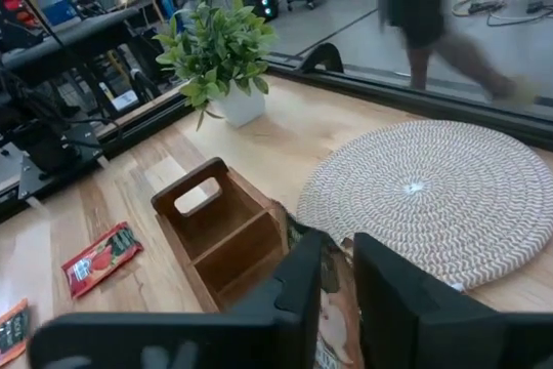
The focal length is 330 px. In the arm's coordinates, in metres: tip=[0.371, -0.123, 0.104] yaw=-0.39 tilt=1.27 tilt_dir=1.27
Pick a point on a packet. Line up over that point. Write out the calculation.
Packet: at (2, 337)
Going straight down, the gripper lands: below the picture
Gap right in the picture ≈ -0.325 m
Gap up in the picture ≈ 0.073 m
Picture right, in the arm's axes = (cos(yaw), sin(yaw)) = (cos(-0.39), sin(-0.39)) = (0.925, -0.380)
Picture up, in the arm's axes = (-sin(yaw), cos(yaw)) = (0.380, 0.925)
Move = gap right × picture right + gap up × picture up = -0.325 × (0.925, -0.380) + 0.073 × (0.380, 0.925) = (-0.273, 0.191) m
New position = tip + move = (0.371, -0.123) + (-0.273, 0.191) = (0.098, 0.068) m
Distance to move = √((-0.273)² + 0.191²) = 0.333 m
Lined up before moving (within 0.02 m)? 0.333 ≥ 0.02, so no
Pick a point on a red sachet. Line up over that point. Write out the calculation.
Red sachet: at (112, 251)
Going straight down, the gripper lands: below the picture
Gap right in the picture ≈ -0.250 m
Gap up in the picture ≈ 0.149 m
Picture right, in the arm's axes = (cos(yaw), sin(yaw)) = (cos(-0.39), sin(-0.39)) = (0.925, -0.380)
Picture up, in the arm's axes = (-sin(yaw), cos(yaw)) = (0.380, 0.925)
Move = gap right × picture right + gap up × picture up = -0.250 × (0.925, -0.380) + 0.149 × (0.380, 0.925) = (-0.175, 0.233) m
New position = tip + move = (0.371, -0.123) + (-0.175, 0.233) = (0.196, 0.110) m
Distance to move = √((-0.175)² + 0.233²) = 0.291 m
Lined up before moving (within 0.02 m)? 0.291 ≥ 0.02, so no
